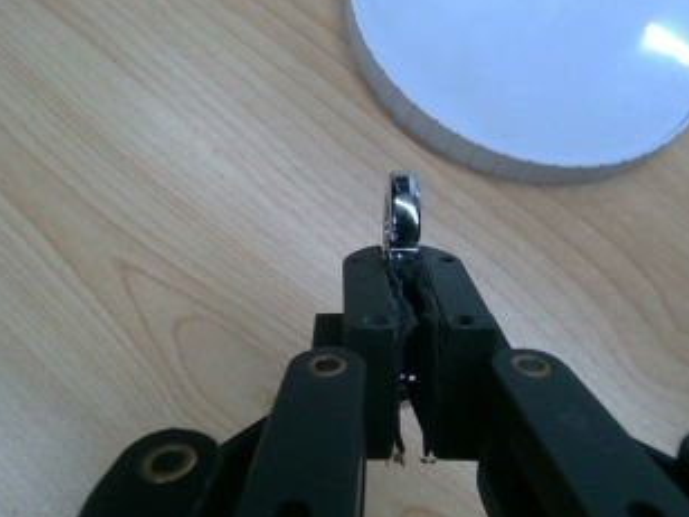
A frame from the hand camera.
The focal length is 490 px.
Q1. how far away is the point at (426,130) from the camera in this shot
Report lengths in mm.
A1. The point at (426,130) sits about 195 mm away.

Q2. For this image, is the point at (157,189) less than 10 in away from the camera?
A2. Yes

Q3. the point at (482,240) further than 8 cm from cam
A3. Yes

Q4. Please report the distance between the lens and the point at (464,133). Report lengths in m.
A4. Roughly 0.188 m from the viewpoint.

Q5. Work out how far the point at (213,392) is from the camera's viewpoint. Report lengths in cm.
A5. Close to 16.5 cm.

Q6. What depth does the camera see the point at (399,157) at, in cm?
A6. It's roughly 19.8 cm from the lens.

